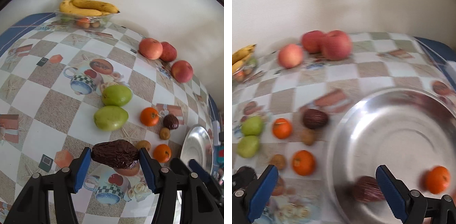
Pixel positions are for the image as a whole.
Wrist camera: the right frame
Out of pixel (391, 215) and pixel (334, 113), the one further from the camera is pixel (334, 113).
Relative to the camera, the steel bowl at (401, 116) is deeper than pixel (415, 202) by 6 inches.
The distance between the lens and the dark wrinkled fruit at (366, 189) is 5 inches.
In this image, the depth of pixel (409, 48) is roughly 12 inches.
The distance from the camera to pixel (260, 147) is 8 inches.
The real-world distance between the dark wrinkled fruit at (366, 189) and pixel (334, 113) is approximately 5 inches.
